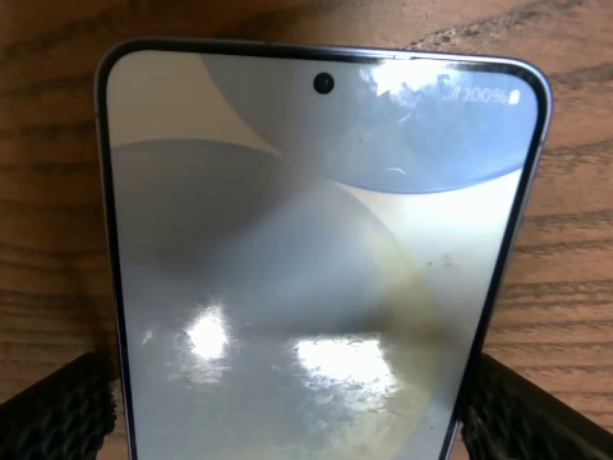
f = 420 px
To reach the phone, how far do I go left or right, up or down, forward or back? A rough figure will do. Tell me briefly. Travel 8 mm to the right, 40 mm up and 1 mm forward.
